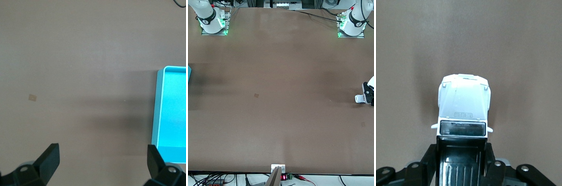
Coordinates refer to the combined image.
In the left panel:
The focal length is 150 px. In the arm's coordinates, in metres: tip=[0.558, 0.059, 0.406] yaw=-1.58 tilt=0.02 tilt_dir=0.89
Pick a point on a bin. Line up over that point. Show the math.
Bin: at (157, 116)
Going straight down, the gripper lands at: (112, 98)
Error right in the picture: about 0.157 m
Error up in the picture: about -0.061 m
Picture right, in the arm's axes = (cos(yaw), sin(yaw)) = (cos(-1.58), sin(-1.58)) = (-0.009, -1.000)
Picture up, in the arm's axes = (-sin(yaw), cos(yaw)) = (1.000, -0.009)
Move = error right * picture right + error up * picture up = 0.157 * (-0.009, -1.000) + (-0.061) * (1.000, -0.009) = (-0.062, -0.156) m
New position = tip + move = (0.558, 0.059) + (-0.062, -0.156) = (0.496, -0.097) m
Distance to move = sqrt((-0.062)^2 + (-0.156)^2) = 0.168 m
Lined up already (within 0.02 m)? 0.168 >= 0.02, so no
